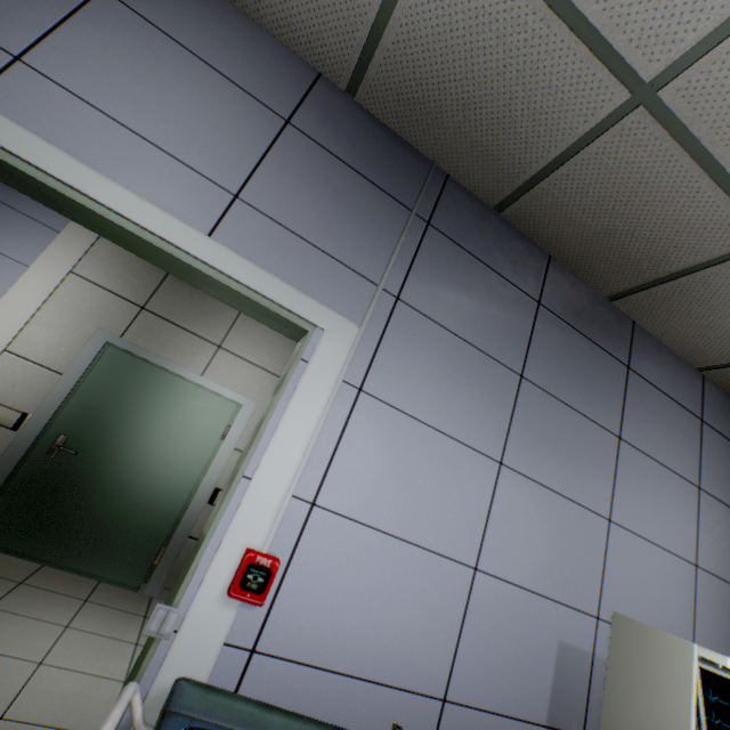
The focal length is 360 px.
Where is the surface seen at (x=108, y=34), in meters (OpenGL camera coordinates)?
(-1.00, 1.29, -1.42)

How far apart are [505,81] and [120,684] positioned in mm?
3945

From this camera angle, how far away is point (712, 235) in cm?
180

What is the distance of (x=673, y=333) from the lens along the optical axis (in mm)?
2457

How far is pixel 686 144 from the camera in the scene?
1.52 meters

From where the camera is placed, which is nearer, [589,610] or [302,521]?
[302,521]

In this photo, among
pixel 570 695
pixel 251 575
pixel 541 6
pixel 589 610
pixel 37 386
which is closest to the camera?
pixel 251 575

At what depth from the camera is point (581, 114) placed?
156cm

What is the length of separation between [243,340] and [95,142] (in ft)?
10.9

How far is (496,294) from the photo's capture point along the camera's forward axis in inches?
78.9

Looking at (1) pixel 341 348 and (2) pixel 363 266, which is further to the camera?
(2) pixel 363 266

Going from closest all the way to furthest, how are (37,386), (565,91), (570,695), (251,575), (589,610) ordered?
(251,575)
(565,91)
(570,695)
(589,610)
(37,386)

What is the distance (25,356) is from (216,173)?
360 cm

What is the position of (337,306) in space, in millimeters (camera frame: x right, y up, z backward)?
(-122, 256, -1593)

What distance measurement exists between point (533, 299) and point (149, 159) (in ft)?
6.49

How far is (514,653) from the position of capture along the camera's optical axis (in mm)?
1613

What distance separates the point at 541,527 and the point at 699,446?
1613 mm

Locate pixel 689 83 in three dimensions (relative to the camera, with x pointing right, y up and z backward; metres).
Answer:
(1.20, 1.04, -1.35)

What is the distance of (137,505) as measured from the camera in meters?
3.78

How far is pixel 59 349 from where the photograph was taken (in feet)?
12.4

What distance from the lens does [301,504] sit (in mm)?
1369

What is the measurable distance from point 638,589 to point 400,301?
2.04 meters

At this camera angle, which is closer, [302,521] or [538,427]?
[302,521]
